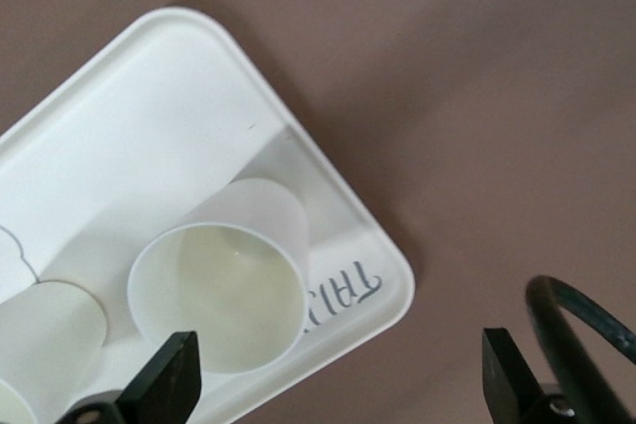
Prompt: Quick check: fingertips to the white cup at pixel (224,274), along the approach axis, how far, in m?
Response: 0.123 m

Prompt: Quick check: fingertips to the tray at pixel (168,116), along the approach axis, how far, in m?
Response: 0.108 m

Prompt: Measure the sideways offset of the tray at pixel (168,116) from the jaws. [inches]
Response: 3.9 in left

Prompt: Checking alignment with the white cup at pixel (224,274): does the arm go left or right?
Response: left

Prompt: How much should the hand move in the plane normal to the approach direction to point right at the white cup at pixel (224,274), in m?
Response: 0.076 m left / 0.022 m down

